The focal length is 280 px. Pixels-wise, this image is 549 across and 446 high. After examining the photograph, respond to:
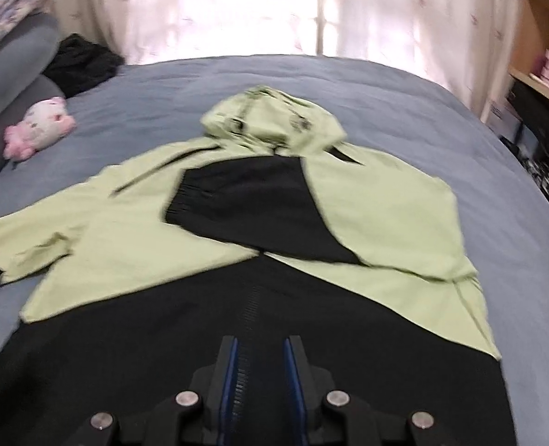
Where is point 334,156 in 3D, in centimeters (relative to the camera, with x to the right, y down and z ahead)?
(10.3, -11.6, 47.2)

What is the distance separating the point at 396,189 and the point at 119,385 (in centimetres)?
44.3

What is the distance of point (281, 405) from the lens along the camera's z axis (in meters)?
0.188

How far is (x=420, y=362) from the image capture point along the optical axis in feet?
0.714

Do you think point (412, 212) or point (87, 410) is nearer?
point (87, 410)

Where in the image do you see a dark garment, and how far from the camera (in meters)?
(84, 62), 0.934 meters

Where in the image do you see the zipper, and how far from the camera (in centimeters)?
(248, 322), 24.6 centimeters

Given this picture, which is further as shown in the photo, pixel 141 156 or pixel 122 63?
pixel 122 63

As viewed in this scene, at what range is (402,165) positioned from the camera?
1.524ft

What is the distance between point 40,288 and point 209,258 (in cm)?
23.0

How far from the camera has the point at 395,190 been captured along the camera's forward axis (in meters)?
0.411

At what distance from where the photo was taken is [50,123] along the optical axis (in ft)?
1.829

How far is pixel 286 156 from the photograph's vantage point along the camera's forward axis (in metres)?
0.443

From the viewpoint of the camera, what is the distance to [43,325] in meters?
0.222

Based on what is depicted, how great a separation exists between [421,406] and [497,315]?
0.584 feet

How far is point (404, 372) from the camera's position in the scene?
0.691 ft

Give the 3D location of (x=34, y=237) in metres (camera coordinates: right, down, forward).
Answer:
(-0.363, 0.003, 0.315)

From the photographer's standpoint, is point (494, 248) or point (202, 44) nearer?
point (494, 248)

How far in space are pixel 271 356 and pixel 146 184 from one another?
12.73 inches
